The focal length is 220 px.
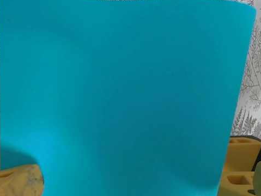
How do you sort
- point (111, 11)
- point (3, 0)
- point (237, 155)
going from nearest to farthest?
point (3, 0) < point (111, 11) < point (237, 155)

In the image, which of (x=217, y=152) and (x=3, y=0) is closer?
(x=3, y=0)

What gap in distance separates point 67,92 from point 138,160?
1.98 inches

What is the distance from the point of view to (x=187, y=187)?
0.11 meters

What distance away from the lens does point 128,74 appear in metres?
0.10

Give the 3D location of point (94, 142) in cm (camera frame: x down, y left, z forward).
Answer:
(2.1, 1.7, 10.4)

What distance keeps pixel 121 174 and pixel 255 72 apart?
0.638 feet

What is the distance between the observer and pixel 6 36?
2.96 inches

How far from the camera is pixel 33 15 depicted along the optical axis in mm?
78

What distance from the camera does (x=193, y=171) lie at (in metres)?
0.11

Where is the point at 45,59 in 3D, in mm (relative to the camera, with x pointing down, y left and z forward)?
(-15, 33, 83)

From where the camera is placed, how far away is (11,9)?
0.242ft

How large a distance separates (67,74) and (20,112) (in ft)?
0.07

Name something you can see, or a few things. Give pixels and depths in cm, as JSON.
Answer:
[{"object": "paper", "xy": [123, 98], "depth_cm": 10.3}]

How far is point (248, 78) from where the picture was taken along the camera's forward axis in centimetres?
21.9

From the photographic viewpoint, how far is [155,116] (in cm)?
10.8

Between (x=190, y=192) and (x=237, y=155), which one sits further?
(x=237, y=155)

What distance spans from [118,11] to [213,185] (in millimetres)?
98
